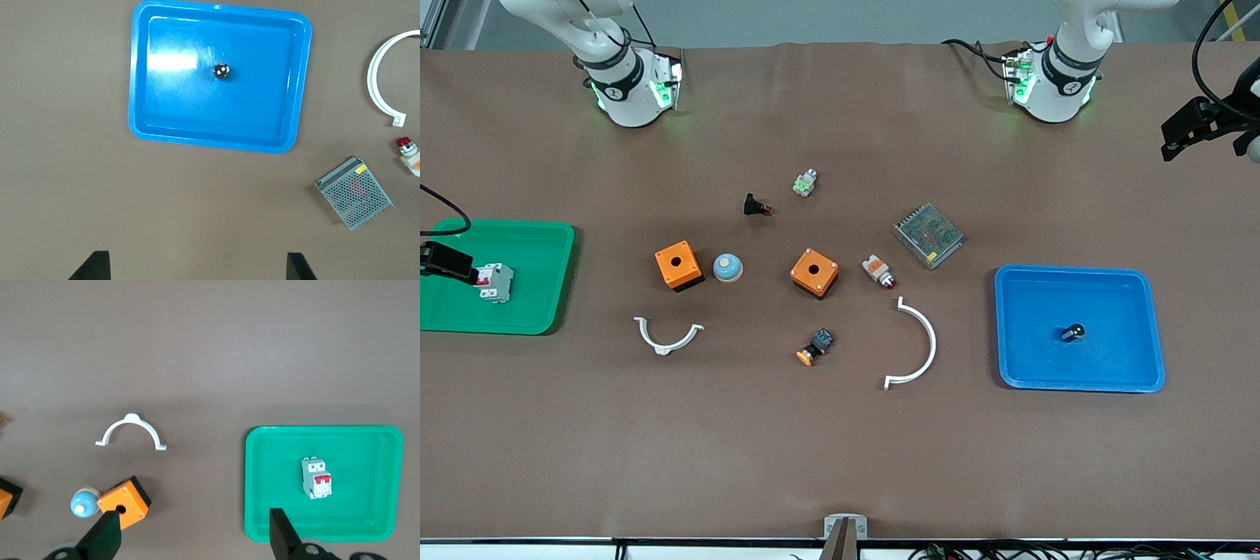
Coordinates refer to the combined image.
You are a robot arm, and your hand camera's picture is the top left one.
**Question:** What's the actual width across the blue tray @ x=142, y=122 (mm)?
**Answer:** Approx. 335 mm

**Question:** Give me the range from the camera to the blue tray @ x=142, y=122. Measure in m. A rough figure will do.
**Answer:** Approx. 0.62 m

